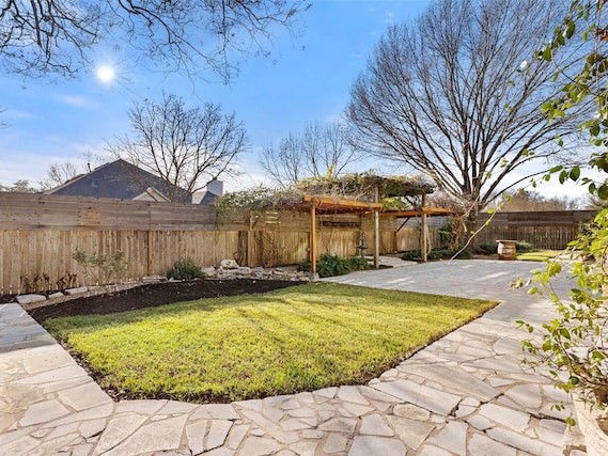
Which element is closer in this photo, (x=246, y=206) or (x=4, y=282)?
(x=4, y=282)

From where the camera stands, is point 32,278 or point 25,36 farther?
point 32,278

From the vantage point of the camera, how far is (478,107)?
1268 cm

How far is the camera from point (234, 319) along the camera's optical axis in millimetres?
3994

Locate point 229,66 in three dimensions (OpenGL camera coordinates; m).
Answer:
(-0.78, 1.67, -3.29)

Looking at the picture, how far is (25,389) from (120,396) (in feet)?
2.44

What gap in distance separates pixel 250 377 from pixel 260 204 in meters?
6.16

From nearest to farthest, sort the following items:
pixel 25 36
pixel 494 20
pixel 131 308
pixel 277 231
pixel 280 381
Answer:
1. pixel 280 381
2. pixel 25 36
3. pixel 131 308
4. pixel 277 231
5. pixel 494 20

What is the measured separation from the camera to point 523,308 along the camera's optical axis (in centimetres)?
487

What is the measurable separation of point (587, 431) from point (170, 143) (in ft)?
51.9

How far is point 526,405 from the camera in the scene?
2.18 metres

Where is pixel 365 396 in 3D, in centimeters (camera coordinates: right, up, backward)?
(43, -118, -226)

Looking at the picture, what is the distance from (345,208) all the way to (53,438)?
331 inches

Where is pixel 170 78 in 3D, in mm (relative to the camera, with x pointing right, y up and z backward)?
(-1466, 1637, -3445)

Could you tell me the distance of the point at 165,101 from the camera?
45.2ft

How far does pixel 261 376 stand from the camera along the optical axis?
247cm

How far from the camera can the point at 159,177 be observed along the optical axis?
1546 cm

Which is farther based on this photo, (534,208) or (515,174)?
(534,208)

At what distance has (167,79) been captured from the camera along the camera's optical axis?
3.46 m

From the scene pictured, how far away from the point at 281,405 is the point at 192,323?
2.08 meters

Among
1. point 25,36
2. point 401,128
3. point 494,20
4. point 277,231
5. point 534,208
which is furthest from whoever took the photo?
point 534,208

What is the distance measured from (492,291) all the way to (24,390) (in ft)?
22.3

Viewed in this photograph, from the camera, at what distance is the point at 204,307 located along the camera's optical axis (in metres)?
4.71
